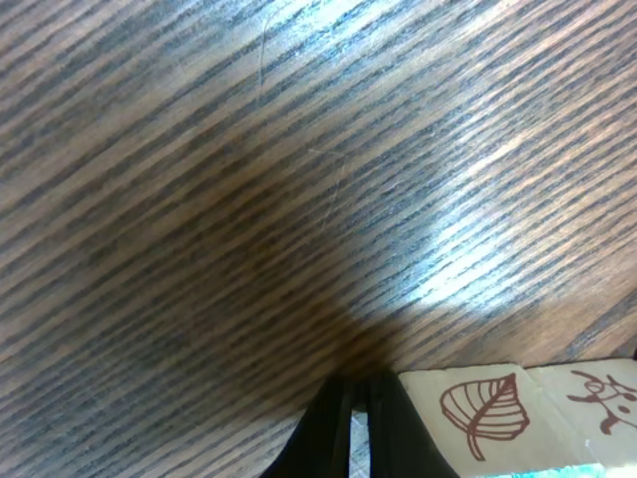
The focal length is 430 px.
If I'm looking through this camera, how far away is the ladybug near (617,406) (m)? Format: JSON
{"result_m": 0.082}
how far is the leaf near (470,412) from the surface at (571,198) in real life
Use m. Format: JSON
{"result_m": 0.049}
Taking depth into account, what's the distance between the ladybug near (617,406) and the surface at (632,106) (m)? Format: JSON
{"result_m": 0.061}
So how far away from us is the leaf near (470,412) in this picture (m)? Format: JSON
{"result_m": 0.082}
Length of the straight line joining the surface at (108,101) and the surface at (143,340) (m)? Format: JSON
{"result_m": 0.046}
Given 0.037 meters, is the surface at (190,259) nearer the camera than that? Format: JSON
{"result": false}
